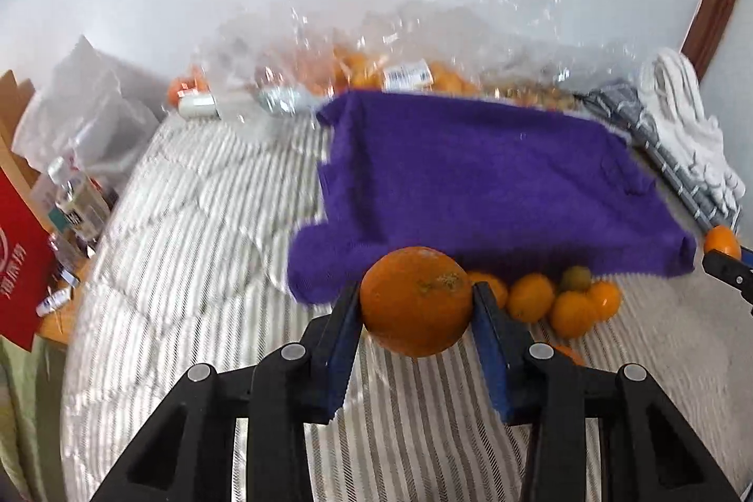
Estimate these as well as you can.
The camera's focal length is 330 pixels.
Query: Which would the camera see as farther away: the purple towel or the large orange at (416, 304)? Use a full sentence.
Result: Comparing the purple towel with the large orange at (416, 304), the object at greater depth is the purple towel.
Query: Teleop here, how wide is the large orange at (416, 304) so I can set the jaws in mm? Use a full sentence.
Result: The real width of the large orange at (416, 304) is roughly 38 mm.
